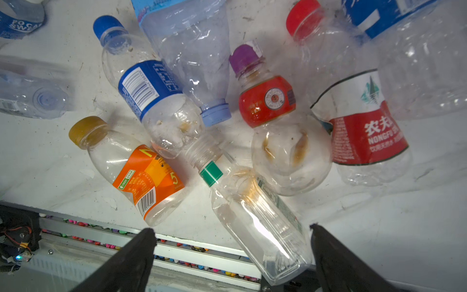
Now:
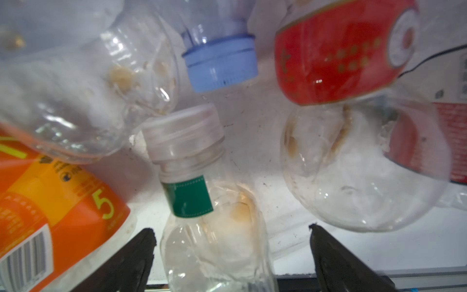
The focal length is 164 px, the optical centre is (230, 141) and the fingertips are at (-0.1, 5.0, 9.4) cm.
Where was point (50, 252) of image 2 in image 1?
[155, 196]
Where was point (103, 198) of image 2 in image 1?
[173, 175]
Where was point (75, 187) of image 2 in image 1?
[164, 169]
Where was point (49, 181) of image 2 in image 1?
[156, 167]
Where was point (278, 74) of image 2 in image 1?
[242, 115]
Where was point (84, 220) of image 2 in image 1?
[166, 184]
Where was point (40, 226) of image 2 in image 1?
[152, 187]
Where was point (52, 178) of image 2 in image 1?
[157, 166]
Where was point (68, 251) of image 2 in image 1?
[161, 196]
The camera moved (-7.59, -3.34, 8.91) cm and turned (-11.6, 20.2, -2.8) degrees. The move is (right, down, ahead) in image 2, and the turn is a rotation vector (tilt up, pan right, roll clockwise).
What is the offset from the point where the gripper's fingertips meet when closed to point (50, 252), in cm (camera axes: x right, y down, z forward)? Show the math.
In image 1: (155, 196)
Lens distortion: small
With the camera's turn undone = (155, 196) rotated by (11.6, -20.2, 2.8) degrees = (72, 164)
Shift in y = 164 − 252 = -88 px
Pixels from centre = 164 − 141 = 23 px
Depth = (focal length × move down − pixels from centre × move ahead) ÷ shift = (164 × (-3.34) − 23 × 8.91) ÷ (-88) = (-547.76 − 204.93) ÷ (-88) = -752.69 ÷ (-88) = 8.6 cm
Right of the camera ≈ -9.5 cm
Down from the camera ≈ 5.5 cm
Offset = (right, down, depth) − fingertips = (-9.5, 5.5, 8.6) − (-0.1, 5.0, 9.4) = (-9.4, 0.5, -0.8) cm
Is that point where the fingertips would close? no
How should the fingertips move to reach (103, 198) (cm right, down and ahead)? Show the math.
In image 1: (173, 175)
Lens distortion: small
With the camera's turn undone = (173, 175) rotated by (11.6, -20.2, 2.8) degrees = (97, 140)
Shift in y = 140 − 198 = -58 px
Pixels from centre = 140 − 141 = -1 px
Depth = (focal length × move down − pixels from centre × move ahead) ÷ shift = (164 × (-3.34) − (-1) × 8.91) ÷ (-58) = (-547.76 − (-8.91)) ÷ (-58) = -538.85 ÷ (-58) = 9.3 cm
Right of the camera ≈ -7.3 cm
Down from the camera ≈ 3.1 cm
Offset = (right, down, depth) − fingertips = (-7.3, 3.1, 9.3) − (-0.1, 5.0, 9.4) = (-7.2, -1.9, -0.1) cm
Is that point where the fingertips would close? no
